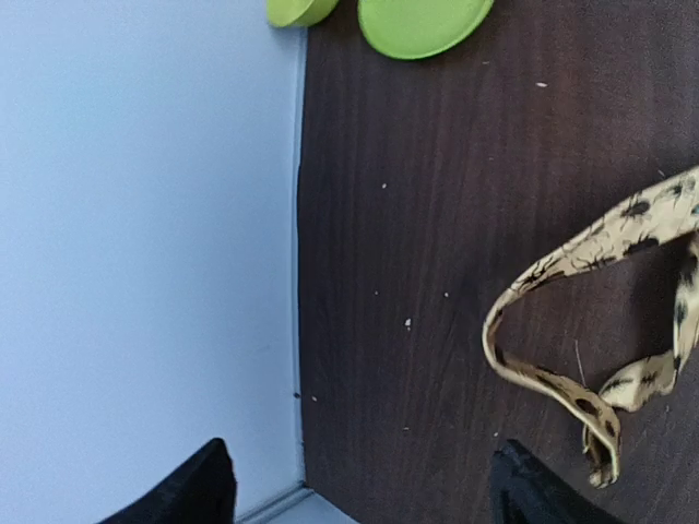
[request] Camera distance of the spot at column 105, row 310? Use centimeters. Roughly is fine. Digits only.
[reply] 33
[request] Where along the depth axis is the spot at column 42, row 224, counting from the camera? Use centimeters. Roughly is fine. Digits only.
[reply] 27
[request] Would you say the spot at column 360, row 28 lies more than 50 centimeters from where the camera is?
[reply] no
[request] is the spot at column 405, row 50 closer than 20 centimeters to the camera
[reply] no
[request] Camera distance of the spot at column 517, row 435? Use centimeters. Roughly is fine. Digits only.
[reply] 30
